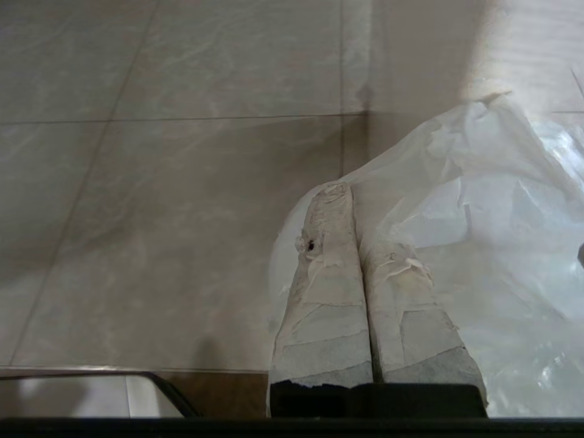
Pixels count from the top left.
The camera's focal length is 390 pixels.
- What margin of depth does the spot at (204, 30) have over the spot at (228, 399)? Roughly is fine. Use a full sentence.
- The depth of the spot at (204, 30) minus the depth of the spot at (228, 399) comes out to 555 mm.
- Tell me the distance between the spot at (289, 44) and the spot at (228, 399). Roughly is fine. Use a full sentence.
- The distance of the spot at (289, 44) from the spot at (228, 399) is about 956 mm.
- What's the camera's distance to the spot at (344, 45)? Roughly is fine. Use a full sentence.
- In camera coordinates, the spot at (344, 45) has a depth of 1127 mm.
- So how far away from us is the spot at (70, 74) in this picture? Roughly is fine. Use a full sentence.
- The estimated depth of the spot at (70, 74) from the camera is 1180 mm.
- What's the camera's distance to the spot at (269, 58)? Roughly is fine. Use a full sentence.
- In camera coordinates, the spot at (269, 58) has a depth of 1131 mm.
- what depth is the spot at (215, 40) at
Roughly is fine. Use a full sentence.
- The distance between the camera and the spot at (215, 40) comes out to 1199 mm.
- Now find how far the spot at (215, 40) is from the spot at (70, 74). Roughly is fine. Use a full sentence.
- Between the spot at (70, 74) and the spot at (215, 40), the distance is 429 mm.
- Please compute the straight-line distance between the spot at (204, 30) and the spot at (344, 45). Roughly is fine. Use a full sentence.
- The spot at (344, 45) lies at a distance from the spot at (204, 30) of about 439 mm.
